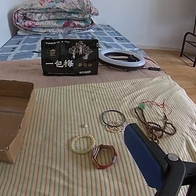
depth to the black bag at (69,56)	606 mm.
depth to the spot at pixel (102,103)	512 mm.
depth to the spot at pixel (151,3)	1682 mm.
depth to the spot at pixel (104,138)	400 mm.
depth to the spot at pixel (55,183)	282 mm.
depth to the spot at pixel (100,10)	1629 mm.
the black bag at (69,56) to the spot at pixel (55,183) straight line	477 mm.
viewer distance to the spot at pixel (104,53)	832 mm.
